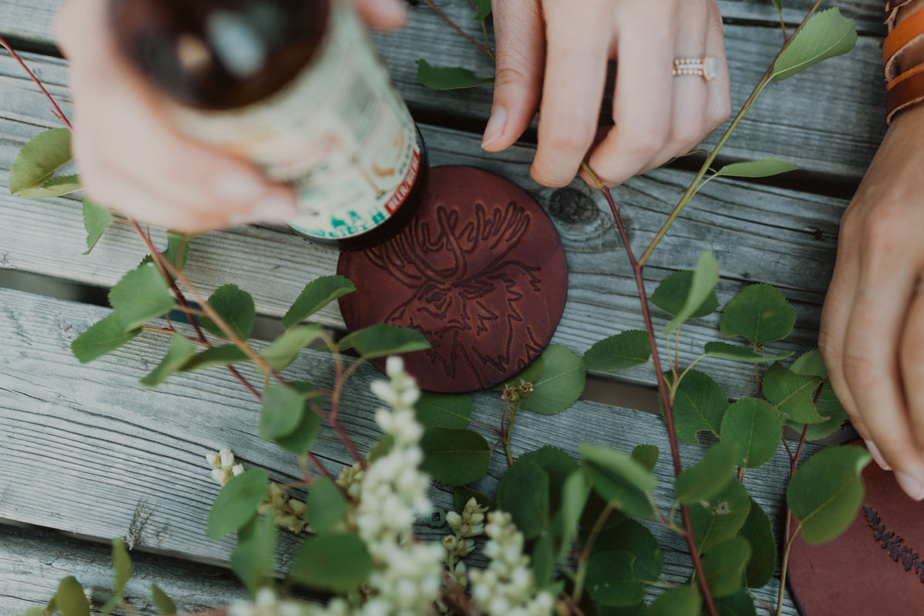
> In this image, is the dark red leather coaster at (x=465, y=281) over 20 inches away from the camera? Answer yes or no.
No.
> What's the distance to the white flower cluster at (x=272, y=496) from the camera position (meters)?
0.253 meters.
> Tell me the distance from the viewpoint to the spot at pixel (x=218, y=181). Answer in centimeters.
17.0 centimeters.
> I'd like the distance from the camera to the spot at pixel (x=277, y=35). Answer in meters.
0.164 meters.
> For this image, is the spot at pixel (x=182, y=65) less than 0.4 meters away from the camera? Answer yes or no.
Yes.
